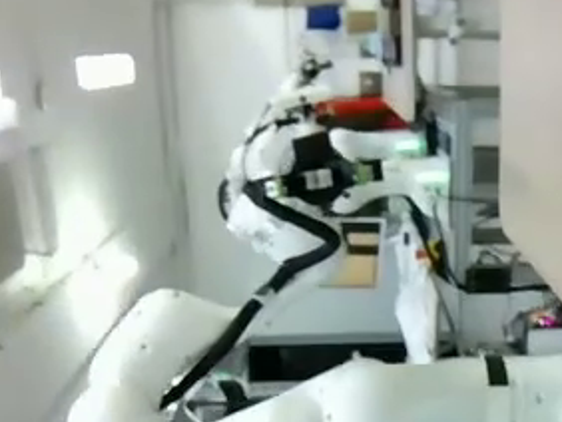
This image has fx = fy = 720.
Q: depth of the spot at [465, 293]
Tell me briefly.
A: Approximately 7.8 feet.
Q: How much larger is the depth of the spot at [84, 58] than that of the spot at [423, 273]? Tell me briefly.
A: Something like 5.7 feet.
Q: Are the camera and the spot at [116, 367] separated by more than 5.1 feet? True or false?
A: false
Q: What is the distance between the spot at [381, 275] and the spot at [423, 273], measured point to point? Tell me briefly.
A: approx 3.0 feet
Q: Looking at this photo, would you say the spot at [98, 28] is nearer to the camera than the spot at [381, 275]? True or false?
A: false
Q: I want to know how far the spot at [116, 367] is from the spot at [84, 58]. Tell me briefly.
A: About 11.7 feet.
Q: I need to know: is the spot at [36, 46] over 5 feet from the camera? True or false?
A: true
